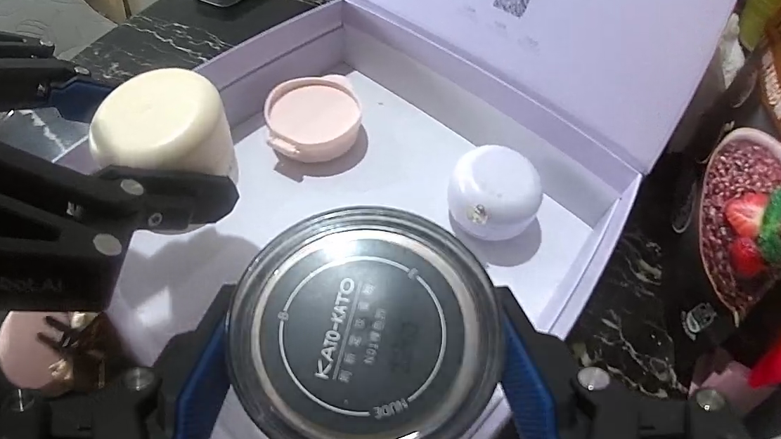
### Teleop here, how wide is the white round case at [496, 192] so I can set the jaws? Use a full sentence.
The width of the white round case at [496, 192] is 0.05 m.

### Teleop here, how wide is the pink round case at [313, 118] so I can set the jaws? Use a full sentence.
The width of the pink round case at [313, 118] is 0.06 m.

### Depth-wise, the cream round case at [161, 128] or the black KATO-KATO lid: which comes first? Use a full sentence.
When the cream round case at [161, 128] and the black KATO-KATO lid are compared by distance to the camera, the closer is the black KATO-KATO lid.

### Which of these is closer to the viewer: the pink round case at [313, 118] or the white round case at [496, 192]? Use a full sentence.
The pink round case at [313, 118] and the white round case at [496, 192] differ in depth, and the closer of them is the white round case.

